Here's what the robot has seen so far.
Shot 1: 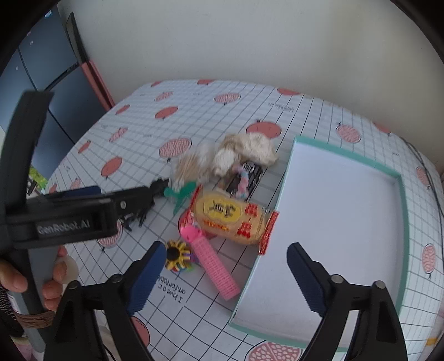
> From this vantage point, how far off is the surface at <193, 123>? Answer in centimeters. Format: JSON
{"estimate_cm": 36.9}
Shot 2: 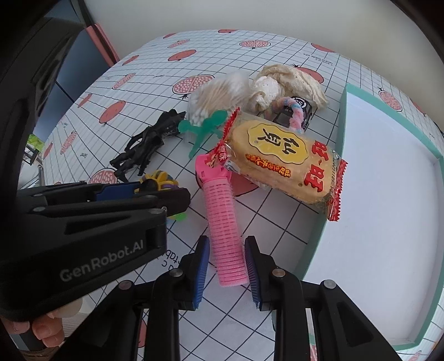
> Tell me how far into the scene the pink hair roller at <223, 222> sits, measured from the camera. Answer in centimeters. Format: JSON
{"estimate_cm": 12.2}
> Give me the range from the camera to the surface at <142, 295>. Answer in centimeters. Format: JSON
{"estimate_cm": 6.3}
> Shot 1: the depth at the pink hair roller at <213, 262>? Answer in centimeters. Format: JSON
{"estimate_cm": 18.1}
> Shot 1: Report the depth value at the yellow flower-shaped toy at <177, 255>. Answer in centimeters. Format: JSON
{"estimate_cm": 17.5}
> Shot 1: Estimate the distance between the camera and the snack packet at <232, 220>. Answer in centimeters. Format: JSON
{"estimate_cm": 17.5}
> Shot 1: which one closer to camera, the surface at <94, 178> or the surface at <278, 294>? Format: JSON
{"estimate": "surface at <278, 294>"}
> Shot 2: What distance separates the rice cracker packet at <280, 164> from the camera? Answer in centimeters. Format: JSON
{"estimate_cm": 9.9}
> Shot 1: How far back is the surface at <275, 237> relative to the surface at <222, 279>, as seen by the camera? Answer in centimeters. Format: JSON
{"estimate_cm": 3.6}
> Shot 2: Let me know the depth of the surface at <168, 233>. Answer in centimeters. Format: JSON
{"estimate_cm": 15.1}
